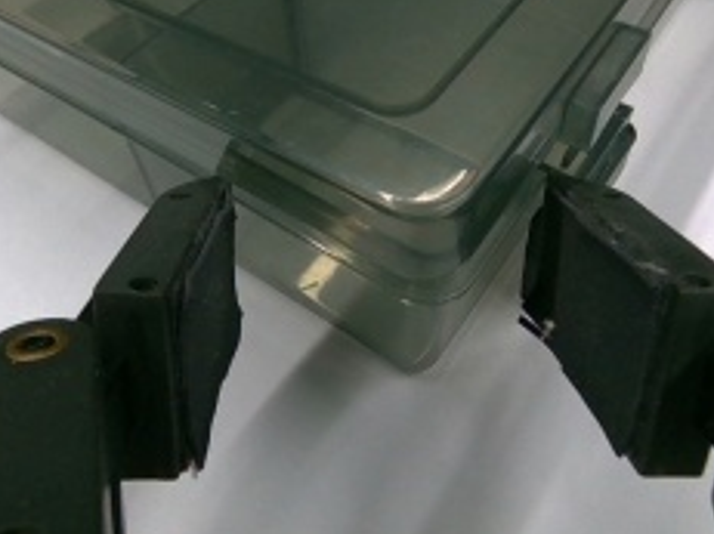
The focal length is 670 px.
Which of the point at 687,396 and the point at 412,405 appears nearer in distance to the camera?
the point at 687,396

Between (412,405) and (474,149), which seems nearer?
(474,149)

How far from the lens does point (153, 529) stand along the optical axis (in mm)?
109

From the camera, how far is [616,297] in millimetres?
78

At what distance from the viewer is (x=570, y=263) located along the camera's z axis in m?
0.088

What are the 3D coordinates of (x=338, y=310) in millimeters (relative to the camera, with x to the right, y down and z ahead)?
(-3, 7, 117)

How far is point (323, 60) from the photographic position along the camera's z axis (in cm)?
9.3

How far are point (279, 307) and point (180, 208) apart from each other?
0.150 ft

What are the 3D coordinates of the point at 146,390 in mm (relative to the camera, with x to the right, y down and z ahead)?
(-22, 13, 72)

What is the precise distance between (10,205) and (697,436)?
13.8cm

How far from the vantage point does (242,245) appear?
0.384 feet

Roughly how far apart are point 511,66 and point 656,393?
45 mm

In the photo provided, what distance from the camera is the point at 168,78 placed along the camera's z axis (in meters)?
0.097

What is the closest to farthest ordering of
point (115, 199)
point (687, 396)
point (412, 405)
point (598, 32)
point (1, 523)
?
point (1, 523) → point (687, 396) → point (598, 32) → point (412, 405) → point (115, 199)

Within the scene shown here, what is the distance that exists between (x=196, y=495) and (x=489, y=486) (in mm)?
48

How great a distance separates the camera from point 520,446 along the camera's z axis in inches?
4.53

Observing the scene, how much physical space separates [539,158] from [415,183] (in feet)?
0.061

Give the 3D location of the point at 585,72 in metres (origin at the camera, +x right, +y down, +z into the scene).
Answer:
(0.032, -0.027, 0.092)

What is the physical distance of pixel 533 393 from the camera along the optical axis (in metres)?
0.120

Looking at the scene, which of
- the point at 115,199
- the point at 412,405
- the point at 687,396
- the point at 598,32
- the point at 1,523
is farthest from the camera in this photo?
the point at 115,199

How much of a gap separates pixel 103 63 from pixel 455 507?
3.59 inches

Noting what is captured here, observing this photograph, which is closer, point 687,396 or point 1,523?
point 1,523

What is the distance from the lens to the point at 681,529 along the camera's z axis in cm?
10.7
